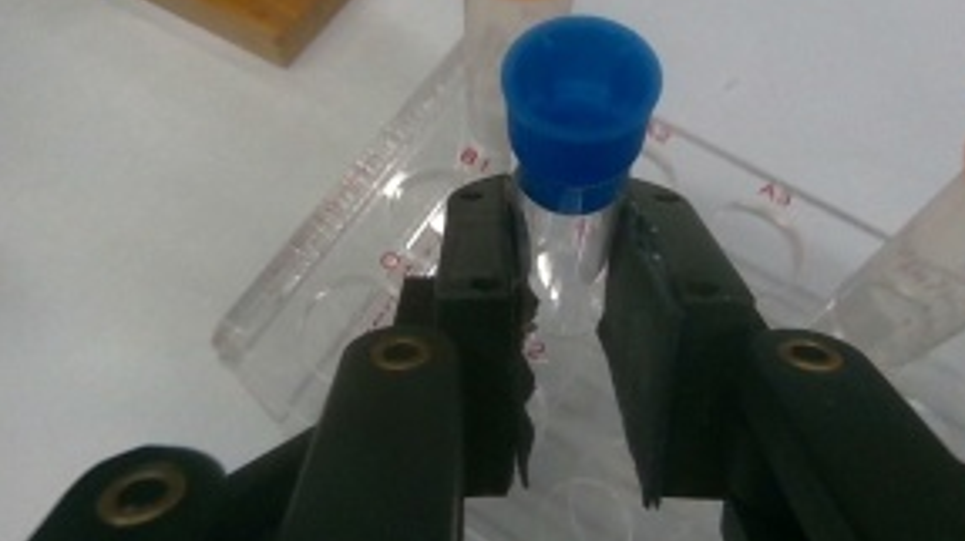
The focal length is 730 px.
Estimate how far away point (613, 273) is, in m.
0.093
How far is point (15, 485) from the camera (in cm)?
16.3
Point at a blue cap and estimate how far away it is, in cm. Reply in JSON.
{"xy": [583, 78], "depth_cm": 6.4}
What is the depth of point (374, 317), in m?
0.115
